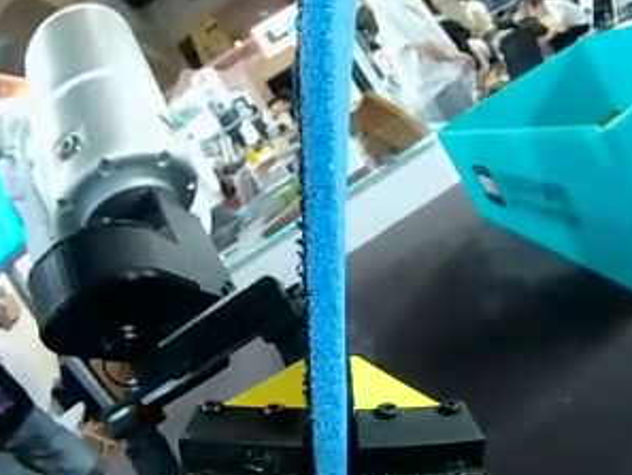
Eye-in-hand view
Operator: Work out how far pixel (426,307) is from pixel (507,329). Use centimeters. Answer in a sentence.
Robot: A straight line from pixel (426,307) to pixel (507,329) would be 14cm long.
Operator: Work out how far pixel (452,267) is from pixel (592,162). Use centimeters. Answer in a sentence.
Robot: A straight line from pixel (452,267) to pixel (592,162) would be 29cm long.
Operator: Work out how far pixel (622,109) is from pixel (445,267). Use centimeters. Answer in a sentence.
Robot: A straight line from pixel (622,109) to pixel (445,267) would be 39cm long.
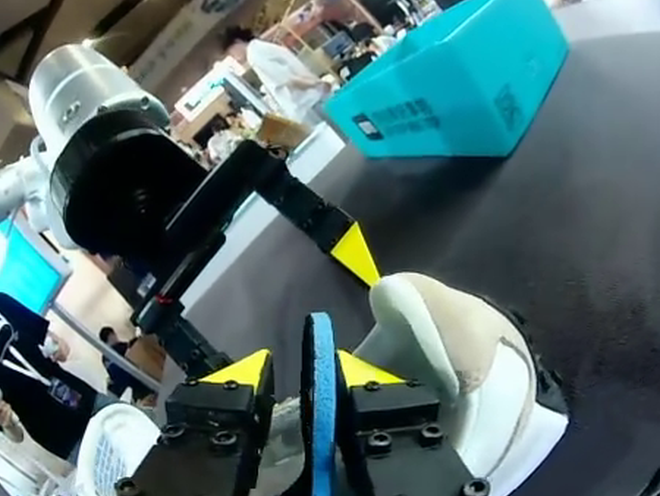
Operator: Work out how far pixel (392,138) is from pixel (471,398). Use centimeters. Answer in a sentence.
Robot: A straight line from pixel (392,138) to pixel (471,398) would be 44cm long.
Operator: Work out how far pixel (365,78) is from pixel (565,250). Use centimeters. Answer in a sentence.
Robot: A straight line from pixel (365,78) to pixel (565,250) would be 54cm long.
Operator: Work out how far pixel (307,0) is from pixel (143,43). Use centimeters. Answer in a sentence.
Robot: A straight line from pixel (307,0) to pixel (143,43) would be 367cm long.
